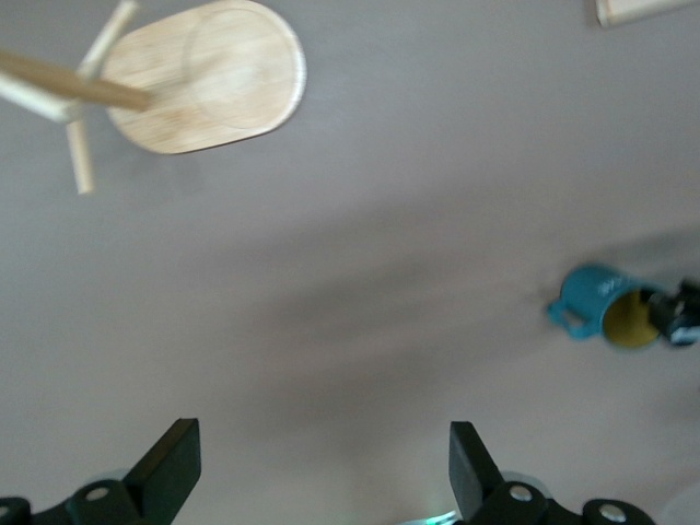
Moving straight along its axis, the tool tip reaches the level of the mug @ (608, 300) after 291 mm.
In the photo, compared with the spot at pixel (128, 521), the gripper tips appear higher.
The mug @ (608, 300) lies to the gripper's right.
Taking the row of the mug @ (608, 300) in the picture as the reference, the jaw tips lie below it.
